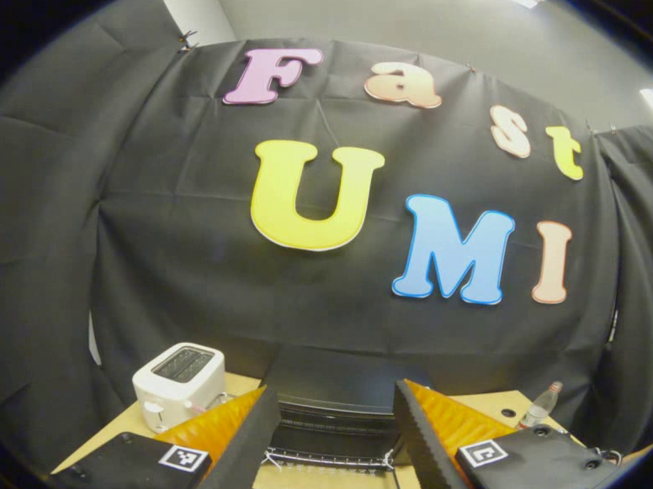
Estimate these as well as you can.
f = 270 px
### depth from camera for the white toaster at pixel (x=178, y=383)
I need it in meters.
0.371 m

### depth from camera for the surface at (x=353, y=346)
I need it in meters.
0.704 m

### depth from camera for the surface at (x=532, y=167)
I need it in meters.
0.689 m

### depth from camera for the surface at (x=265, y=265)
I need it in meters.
0.708 m

